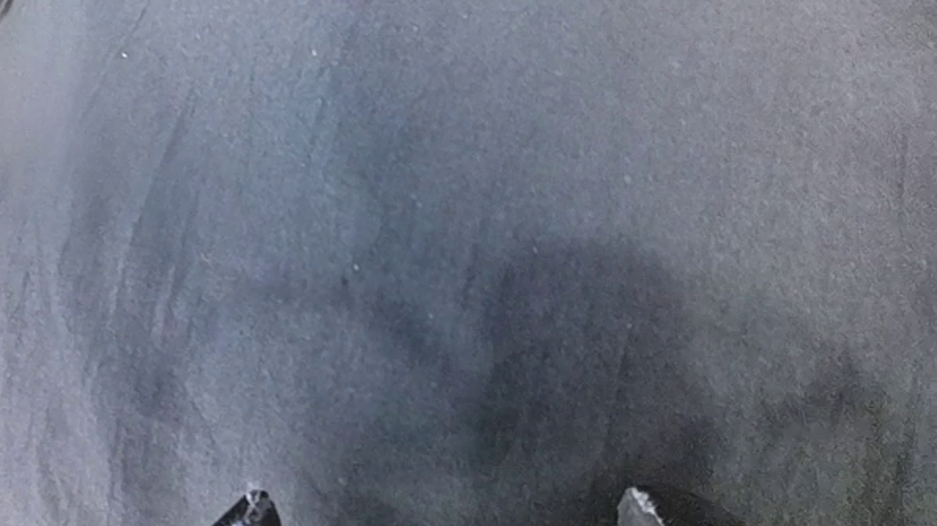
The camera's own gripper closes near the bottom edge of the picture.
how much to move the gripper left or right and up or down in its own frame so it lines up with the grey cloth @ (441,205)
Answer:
0.2 centimetres to the left, 5.0 centimetres up
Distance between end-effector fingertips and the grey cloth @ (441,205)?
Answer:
6.3 centimetres
